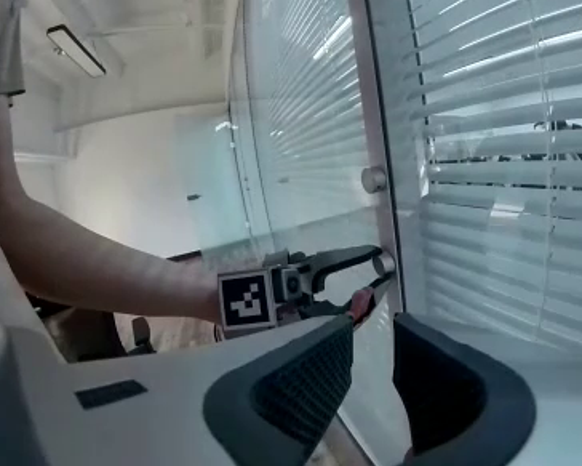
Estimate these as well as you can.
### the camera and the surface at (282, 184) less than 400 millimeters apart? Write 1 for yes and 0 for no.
0

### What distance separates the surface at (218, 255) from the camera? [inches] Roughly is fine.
170 inches

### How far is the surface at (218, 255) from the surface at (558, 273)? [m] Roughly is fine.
4.47 meters

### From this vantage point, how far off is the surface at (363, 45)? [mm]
220 millimeters

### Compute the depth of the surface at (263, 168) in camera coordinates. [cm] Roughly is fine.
129 centimeters

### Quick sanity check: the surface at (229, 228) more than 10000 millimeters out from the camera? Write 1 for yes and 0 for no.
0

